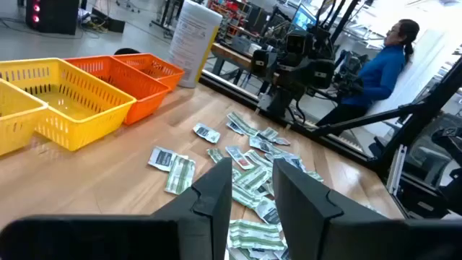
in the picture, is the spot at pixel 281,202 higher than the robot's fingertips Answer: No.
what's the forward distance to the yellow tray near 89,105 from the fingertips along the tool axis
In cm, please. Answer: 27.4 cm along the approach axis.
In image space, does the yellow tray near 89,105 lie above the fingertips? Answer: Yes.
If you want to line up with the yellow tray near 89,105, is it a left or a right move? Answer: Going by the photo, left.
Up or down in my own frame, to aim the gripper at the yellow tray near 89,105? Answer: Shift down.
